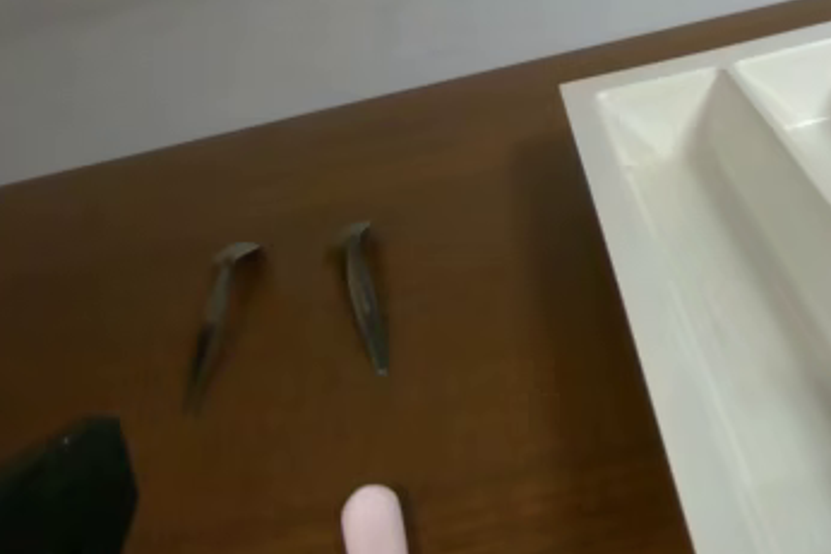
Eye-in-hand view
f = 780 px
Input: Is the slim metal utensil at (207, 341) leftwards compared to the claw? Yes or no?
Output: yes
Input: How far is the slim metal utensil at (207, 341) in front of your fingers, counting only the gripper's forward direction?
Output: 25.3 centimeters
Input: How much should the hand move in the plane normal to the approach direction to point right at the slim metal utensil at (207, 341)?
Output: 15.5 centimeters left / 18.2 centimeters down
